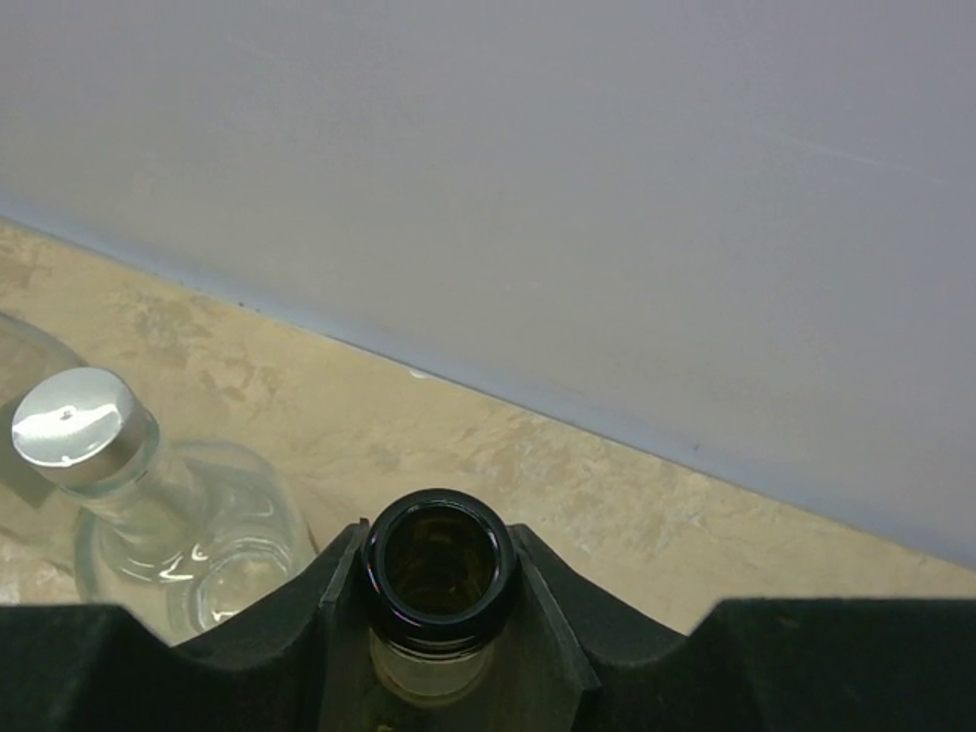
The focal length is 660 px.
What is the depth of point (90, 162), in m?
0.458
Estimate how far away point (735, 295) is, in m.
0.330
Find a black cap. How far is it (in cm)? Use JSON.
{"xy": [439, 557], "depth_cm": 12.7}
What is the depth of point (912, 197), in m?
0.258
